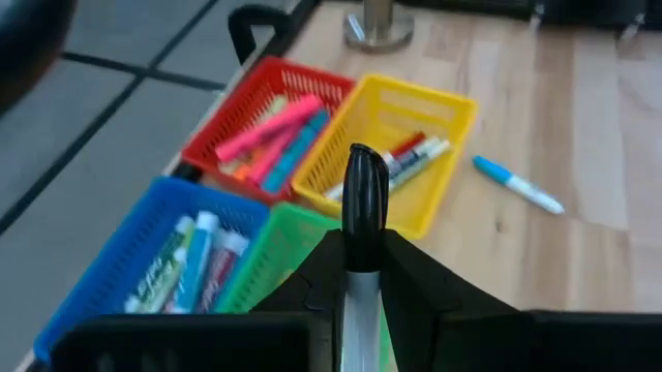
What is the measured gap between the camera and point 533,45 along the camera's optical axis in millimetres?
422

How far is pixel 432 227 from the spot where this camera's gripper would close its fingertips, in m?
0.21

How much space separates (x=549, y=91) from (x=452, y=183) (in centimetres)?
17.6

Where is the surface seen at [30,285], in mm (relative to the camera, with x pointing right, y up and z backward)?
(-1032, -329, -1129)

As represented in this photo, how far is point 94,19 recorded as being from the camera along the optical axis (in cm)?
214.0

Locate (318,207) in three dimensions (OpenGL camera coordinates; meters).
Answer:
(-0.012, -0.015, -0.273)

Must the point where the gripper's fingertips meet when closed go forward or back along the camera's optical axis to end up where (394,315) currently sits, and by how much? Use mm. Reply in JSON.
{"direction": "back", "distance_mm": 24}

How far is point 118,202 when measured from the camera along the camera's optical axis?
1.29 m

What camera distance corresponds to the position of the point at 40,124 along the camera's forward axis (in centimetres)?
162.0

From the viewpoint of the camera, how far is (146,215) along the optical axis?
0.956 feet

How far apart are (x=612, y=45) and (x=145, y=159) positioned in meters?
1.50

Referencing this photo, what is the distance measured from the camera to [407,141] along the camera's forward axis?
348mm

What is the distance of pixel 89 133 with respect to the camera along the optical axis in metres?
1.53

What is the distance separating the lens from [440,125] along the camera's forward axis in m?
0.34

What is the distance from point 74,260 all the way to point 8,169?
0.70 m

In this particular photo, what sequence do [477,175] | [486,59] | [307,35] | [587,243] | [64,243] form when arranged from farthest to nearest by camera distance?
[64,243]
[307,35]
[486,59]
[477,175]
[587,243]

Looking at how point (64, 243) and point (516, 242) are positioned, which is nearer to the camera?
point (516, 242)

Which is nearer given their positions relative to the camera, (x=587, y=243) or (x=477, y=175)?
(x=587, y=243)

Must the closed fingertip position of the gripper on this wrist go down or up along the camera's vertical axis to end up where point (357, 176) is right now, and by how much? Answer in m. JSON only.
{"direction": "up", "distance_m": 0.023}

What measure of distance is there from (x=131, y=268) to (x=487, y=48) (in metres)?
0.47

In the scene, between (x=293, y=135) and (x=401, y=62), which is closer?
(x=293, y=135)

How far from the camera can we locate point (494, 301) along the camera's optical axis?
63mm

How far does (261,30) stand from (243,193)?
294 mm

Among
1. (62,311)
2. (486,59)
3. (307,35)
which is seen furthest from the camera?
(307,35)

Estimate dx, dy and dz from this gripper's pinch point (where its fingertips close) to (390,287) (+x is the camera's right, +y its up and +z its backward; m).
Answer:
(0.005, -0.007, 0.021)

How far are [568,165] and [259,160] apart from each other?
304mm

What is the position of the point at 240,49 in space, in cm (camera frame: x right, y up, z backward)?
(-13.8, 20.8, -49.5)
